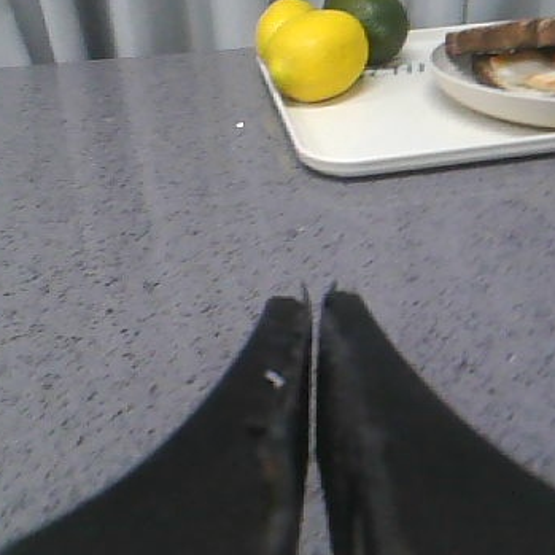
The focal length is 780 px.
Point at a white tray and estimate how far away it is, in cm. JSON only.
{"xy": [395, 123], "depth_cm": 52.0}
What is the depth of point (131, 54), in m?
0.73
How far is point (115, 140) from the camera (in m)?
0.52
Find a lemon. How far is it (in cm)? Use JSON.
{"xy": [317, 51], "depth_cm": 53.5}
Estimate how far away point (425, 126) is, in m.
0.51
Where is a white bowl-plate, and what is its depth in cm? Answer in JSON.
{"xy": [533, 110], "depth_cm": 47.0}
